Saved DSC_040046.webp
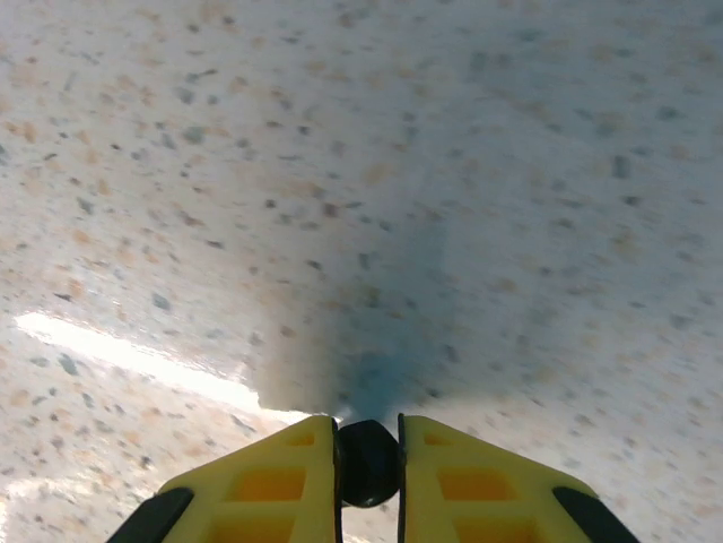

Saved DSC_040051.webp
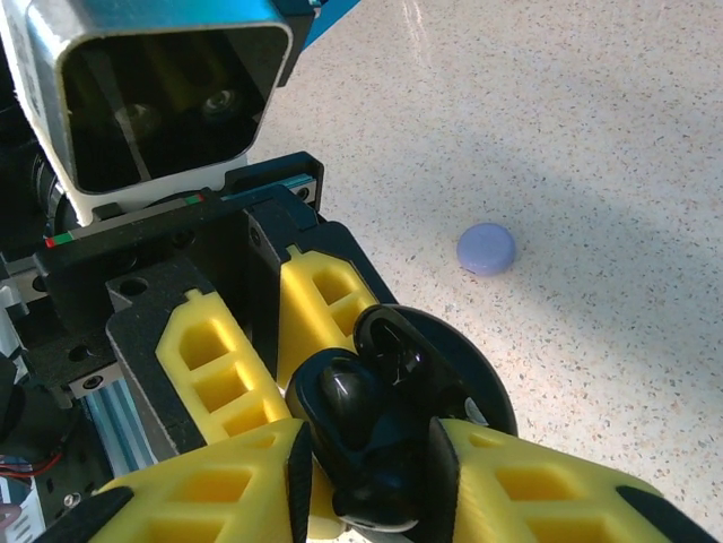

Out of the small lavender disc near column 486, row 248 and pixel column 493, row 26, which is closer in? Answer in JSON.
{"estimate": "small lavender disc near column 486, row 248"}
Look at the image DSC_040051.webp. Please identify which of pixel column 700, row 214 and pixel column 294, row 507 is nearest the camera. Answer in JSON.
{"estimate": "pixel column 294, row 507"}
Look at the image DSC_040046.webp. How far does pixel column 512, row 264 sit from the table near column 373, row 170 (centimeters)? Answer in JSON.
{"estimate_cm": 3.6}
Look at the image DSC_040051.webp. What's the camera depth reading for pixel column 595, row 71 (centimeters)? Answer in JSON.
{"estimate_cm": 45.0}
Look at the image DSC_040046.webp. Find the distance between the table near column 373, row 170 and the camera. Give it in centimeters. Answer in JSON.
{"estimate_cm": 8.7}
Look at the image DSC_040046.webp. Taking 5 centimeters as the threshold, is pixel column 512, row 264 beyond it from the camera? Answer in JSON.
{"estimate": true}
